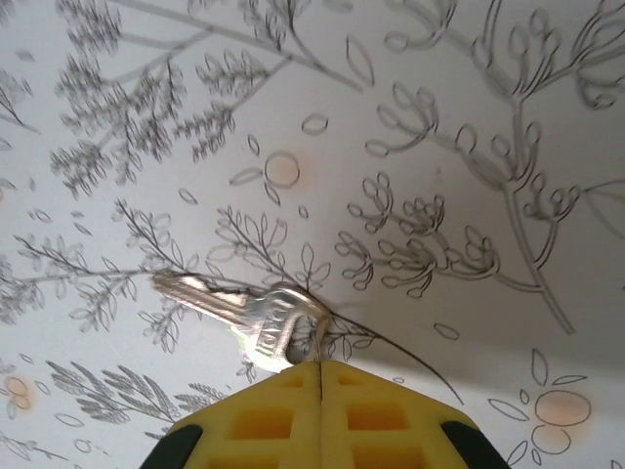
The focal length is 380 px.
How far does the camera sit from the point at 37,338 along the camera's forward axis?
130 mm

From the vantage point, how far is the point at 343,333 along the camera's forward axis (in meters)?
0.105

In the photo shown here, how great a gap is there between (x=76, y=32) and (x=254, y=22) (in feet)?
0.160

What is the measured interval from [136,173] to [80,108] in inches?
0.90

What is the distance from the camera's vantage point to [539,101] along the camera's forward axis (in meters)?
0.080

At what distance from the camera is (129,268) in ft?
0.373

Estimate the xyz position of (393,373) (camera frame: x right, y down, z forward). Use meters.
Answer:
(0.021, 0.038, 0.105)

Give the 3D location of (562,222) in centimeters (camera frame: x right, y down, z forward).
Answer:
(5.6, -0.3, 8.6)

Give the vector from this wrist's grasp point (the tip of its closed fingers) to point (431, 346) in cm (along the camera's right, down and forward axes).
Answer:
(2.9, -0.6, 0.7)

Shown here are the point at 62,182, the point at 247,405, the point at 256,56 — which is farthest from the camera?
the point at 62,182

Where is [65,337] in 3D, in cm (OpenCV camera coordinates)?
(-8.4, 3.5, 12.7)

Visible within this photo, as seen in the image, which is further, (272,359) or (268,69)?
(272,359)

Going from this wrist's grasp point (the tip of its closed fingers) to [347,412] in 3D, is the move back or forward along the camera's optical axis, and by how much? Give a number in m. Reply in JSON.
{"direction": "back", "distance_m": 0.025}

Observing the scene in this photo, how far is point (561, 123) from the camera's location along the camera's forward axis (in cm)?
8.1

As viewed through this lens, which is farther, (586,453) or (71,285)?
(71,285)

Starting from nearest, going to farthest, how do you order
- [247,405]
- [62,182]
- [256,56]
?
[247,405] < [256,56] < [62,182]

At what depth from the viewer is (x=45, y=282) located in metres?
0.122

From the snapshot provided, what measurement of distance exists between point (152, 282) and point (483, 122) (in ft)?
0.324

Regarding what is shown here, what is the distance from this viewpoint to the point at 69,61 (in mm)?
100

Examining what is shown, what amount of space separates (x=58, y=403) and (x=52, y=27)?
12.3 cm

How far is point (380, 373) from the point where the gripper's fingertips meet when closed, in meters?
0.021

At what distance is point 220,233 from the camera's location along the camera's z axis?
104mm

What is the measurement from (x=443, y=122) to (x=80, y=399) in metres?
0.147

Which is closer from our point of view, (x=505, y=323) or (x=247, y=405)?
(x=247, y=405)

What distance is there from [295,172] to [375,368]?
2.28 inches

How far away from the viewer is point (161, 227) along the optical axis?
4.24 inches

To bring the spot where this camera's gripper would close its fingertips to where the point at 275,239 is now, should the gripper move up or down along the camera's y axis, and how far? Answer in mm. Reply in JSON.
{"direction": "up", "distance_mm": 34}
